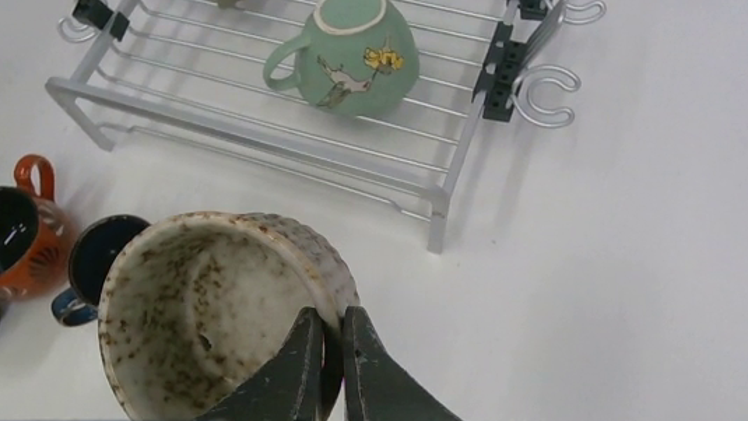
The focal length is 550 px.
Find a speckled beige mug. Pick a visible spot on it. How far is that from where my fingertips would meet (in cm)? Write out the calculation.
Where the fingertips would meet: at (335, 316), depth ≈ 14.9 cm
Speckled beige mug: at (204, 294), depth ≈ 18.1 cm
Forward = object depth - fingertip depth = 18.1 - 14.9 = 3.2 cm
Right of the fingertips ≈ -4.4 cm
Down from the fingertips ≈ -0.3 cm
Total distance = sqrt(forward^2 + right^2 + down^2) = sqrt(3.2^2 + (-4.4)^2 + (-0.3)^2) = 5.4 cm
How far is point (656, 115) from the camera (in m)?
0.431
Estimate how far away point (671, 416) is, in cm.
35.3
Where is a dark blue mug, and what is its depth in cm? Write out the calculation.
Position in the image: (102, 241)
Edges: (60, 323), (122, 215)
Span in pixels = sqrt((122 - 60)^2 + (323 - 215)^2) = 125 px
Actual span ≈ 8.0 cm
Depth = focal length * actual span / span in pixels = 550 * 8.0 / 125 = 35.2 cm
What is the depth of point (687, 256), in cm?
38.9
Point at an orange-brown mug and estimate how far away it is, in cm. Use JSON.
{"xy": [9, 237], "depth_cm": 42.7}
